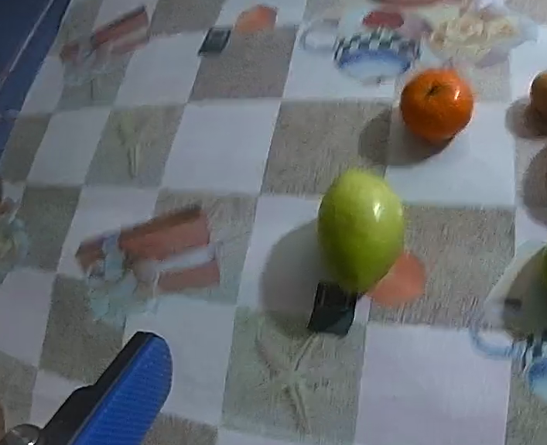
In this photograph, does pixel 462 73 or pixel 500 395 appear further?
pixel 462 73

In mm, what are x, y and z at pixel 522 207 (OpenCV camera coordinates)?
(119, -6, 206)

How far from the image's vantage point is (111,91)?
12.22 inches

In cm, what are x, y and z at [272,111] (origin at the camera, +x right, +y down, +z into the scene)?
(-0.1, -6.2, 26.5)

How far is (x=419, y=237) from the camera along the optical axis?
216mm

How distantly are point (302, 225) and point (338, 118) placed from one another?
63 millimetres

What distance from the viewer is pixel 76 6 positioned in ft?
1.202

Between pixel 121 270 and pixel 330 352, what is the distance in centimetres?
12.4

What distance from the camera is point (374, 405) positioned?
0.195m

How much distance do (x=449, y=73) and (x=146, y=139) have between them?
7.11 inches

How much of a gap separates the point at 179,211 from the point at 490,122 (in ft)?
0.569

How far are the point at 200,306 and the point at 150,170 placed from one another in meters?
0.090

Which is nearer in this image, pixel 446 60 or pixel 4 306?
pixel 446 60

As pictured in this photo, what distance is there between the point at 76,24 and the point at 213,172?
0.217m

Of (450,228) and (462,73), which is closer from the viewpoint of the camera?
(450,228)

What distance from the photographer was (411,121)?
0.221 meters

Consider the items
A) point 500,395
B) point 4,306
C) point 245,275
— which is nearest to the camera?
point 500,395

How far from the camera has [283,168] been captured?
0.250 meters

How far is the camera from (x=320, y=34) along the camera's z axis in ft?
0.907

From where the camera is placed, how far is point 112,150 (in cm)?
28.9

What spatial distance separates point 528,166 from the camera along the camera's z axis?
0.212 m

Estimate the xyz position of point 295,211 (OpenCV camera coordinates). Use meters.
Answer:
(0.011, -0.005, 0.238)

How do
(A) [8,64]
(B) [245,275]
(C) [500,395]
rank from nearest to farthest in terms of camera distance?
(C) [500,395], (B) [245,275], (A) [8,64]
